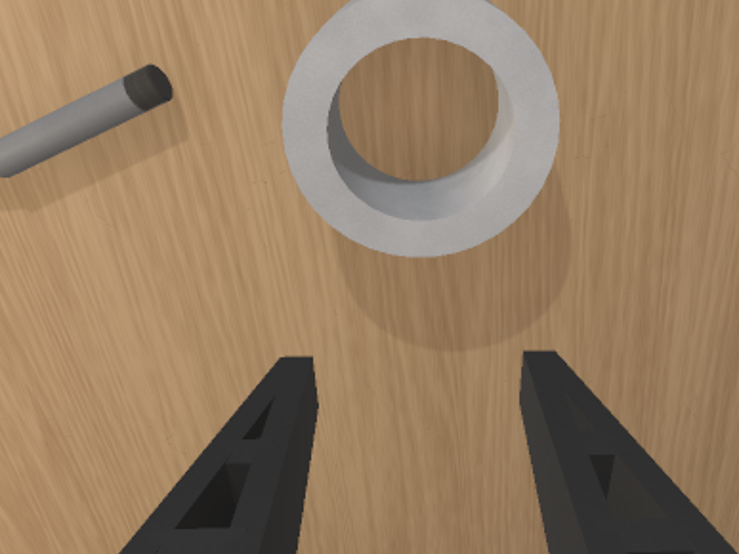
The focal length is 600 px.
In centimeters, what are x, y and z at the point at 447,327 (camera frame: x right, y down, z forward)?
(4.5, 2.8, 34.2)

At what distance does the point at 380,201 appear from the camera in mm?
266

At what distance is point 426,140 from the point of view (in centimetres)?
28.8

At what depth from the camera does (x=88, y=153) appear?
302 millimetres

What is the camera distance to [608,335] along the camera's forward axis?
339 millimetres

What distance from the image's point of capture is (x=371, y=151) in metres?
0.293

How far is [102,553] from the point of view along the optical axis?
0.452 metres

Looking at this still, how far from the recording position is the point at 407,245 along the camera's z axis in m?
0.264

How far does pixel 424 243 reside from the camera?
26.3 cm

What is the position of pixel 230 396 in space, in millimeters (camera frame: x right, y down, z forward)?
(-82, 70, 375)
